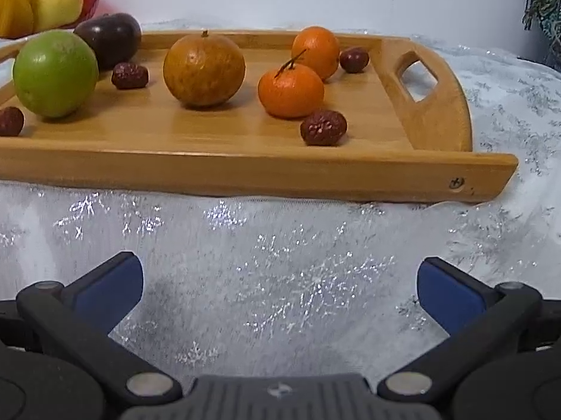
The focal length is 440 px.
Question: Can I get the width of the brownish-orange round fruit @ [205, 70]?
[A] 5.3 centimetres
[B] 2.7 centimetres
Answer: [A] 5.3 centimetres

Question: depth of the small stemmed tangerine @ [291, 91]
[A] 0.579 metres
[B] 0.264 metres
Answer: [B] 0.264 metres

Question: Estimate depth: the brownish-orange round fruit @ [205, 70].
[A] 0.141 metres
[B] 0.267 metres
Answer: [B] 0.267 metres

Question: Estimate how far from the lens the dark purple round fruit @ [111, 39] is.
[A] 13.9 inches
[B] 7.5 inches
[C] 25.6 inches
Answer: [A] 13.9 inches

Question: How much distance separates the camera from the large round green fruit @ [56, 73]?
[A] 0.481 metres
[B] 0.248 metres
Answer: [B] 0.248 metres

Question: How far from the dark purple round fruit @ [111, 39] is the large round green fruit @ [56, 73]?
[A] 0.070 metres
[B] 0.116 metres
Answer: [B] 0.116 metres

